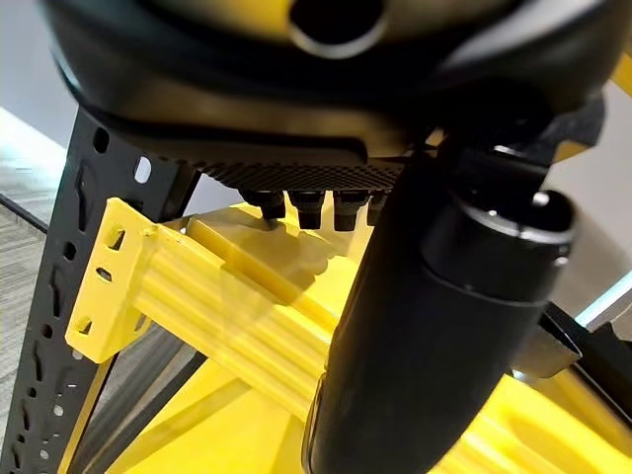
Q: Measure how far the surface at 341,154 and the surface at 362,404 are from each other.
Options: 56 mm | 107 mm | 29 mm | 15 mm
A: 56 mm
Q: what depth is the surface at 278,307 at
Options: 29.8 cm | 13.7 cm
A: 13.7 cm
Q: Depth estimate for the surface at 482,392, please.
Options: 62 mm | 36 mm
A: 62 mm
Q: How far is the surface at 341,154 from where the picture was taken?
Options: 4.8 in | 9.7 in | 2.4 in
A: 2.4 in
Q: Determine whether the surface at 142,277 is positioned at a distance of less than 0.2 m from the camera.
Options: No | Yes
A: Yes
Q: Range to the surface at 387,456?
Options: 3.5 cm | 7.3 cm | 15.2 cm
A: 7.3 cm
